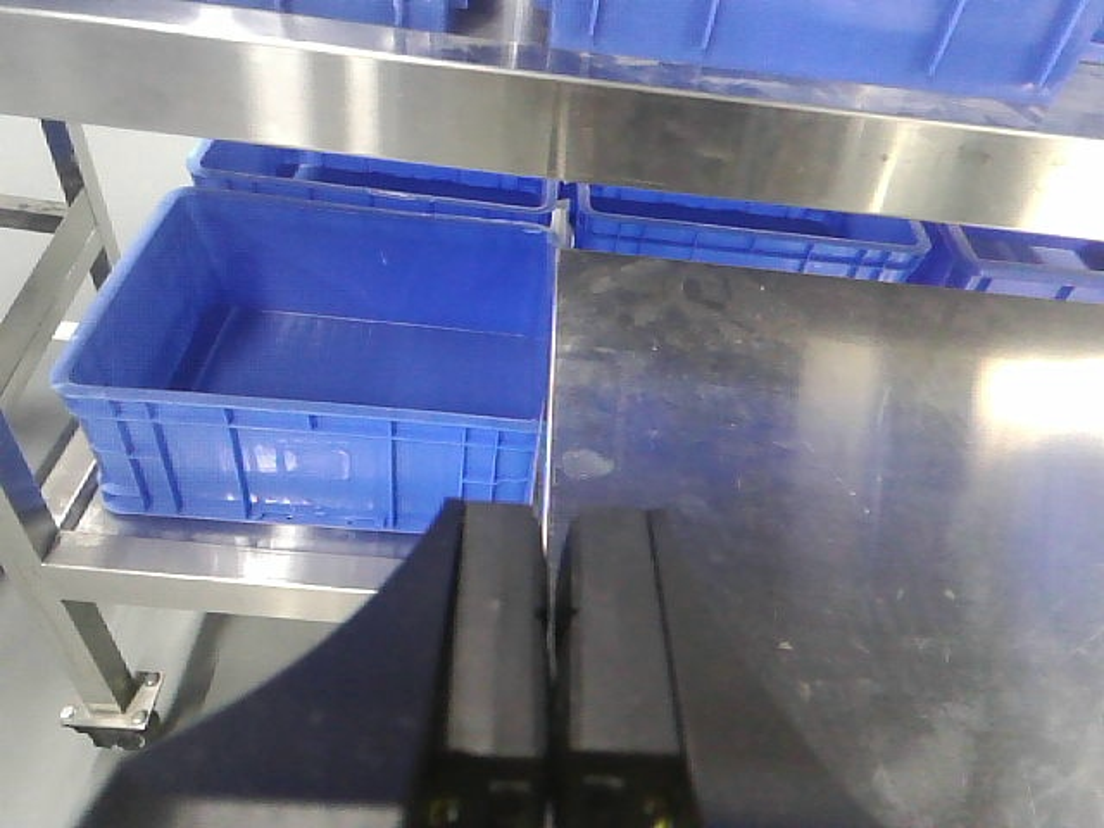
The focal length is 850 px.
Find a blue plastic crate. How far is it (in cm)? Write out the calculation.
Location: (618, 219)
Edges: (575, 215), (925, 253)
Span in the image = sqrt((925 - 575)^2 + (253 - 215)^2) = 352 px
Actual span ≈ 41.0 cm
Depth = focal length * actual span / span in the image = 850 * 41.0 / 352 = 99.0 cm
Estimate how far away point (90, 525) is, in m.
0.81
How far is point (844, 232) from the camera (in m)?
1.20
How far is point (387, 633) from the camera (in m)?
0.09
